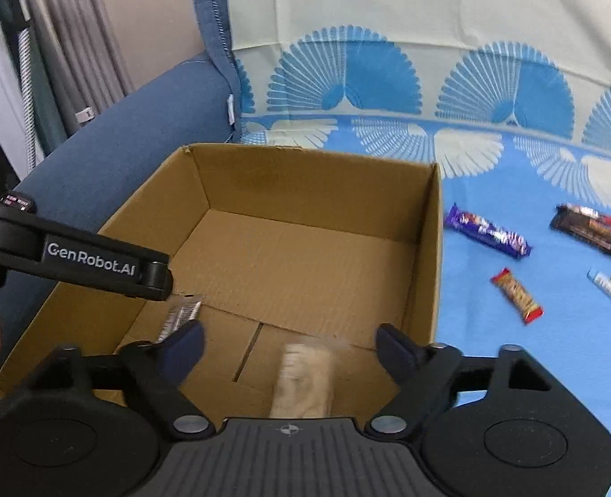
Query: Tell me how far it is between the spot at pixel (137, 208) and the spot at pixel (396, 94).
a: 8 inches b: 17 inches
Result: b
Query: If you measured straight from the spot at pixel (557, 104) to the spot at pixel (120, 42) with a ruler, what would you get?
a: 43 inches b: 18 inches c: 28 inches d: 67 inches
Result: a
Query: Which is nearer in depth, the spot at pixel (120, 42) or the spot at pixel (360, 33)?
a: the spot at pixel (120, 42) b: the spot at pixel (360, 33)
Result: b
